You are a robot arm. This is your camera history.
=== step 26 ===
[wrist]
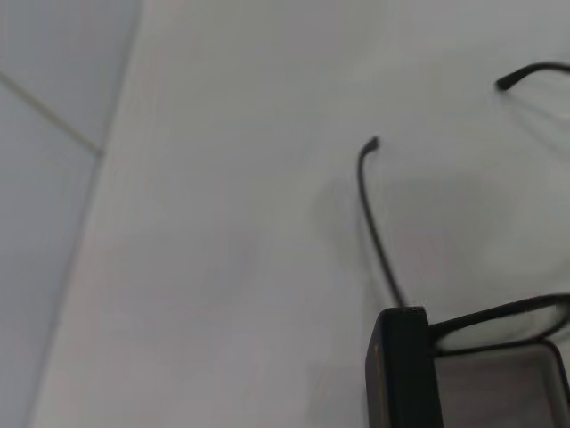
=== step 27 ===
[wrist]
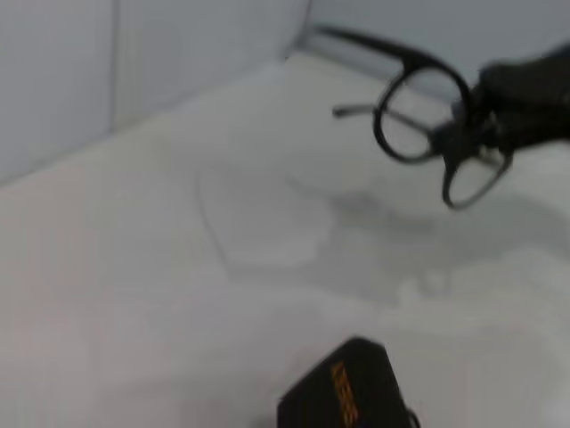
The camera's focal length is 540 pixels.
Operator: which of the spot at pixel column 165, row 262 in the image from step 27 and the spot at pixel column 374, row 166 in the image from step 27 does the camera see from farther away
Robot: spot at pixel column 374, row 166 in the image from step 27
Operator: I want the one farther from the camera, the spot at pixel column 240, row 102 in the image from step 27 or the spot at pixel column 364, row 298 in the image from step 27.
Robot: spot at pixel column 240, row 102 in the image from step 27
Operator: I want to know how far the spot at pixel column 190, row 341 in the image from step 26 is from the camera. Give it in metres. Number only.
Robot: 0.332
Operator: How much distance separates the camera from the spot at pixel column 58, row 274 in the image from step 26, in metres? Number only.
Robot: 0.362
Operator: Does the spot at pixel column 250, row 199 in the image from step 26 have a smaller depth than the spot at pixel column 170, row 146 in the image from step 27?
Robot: Yes
